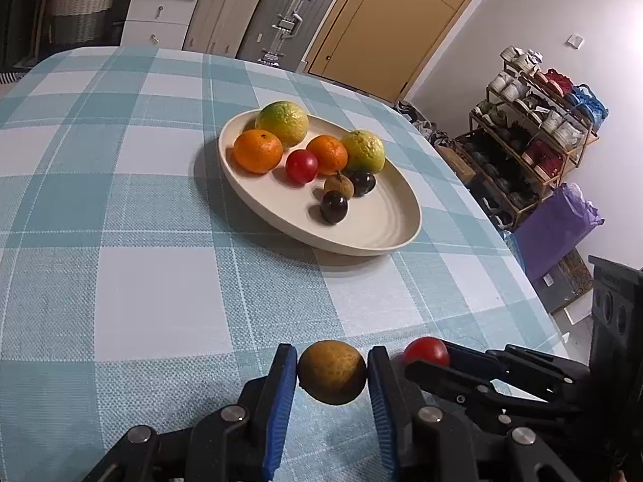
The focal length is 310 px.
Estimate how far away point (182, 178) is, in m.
0.245
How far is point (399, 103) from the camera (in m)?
2.571
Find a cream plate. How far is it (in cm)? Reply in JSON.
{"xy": [381, 229], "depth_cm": 32.1}
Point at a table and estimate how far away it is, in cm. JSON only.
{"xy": [85, 208], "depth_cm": 18.0}
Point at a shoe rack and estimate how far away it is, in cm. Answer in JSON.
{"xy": [529, 157], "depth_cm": 151.0}
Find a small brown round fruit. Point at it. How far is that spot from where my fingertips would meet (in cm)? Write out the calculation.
Where the fingertips would meet: pixel (332, 354), depth ~ 13.1 cm
Small brown round fruit: pixel (331, 373), depth ~ 12.4 cm
Forward = object depth - fingertip depth = 12.4 - 13.1 = -0.7 cm
Right of the fingertips ~ 0.0 cm
Down from the fingertips ~ 0.6 cm
Distance = sqrt(forward**2 + right**2 + down**2) = sqrt((-0.7)**2 + 0.0**2 + 0.6**2) = 0.9 cm
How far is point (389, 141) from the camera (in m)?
0.517
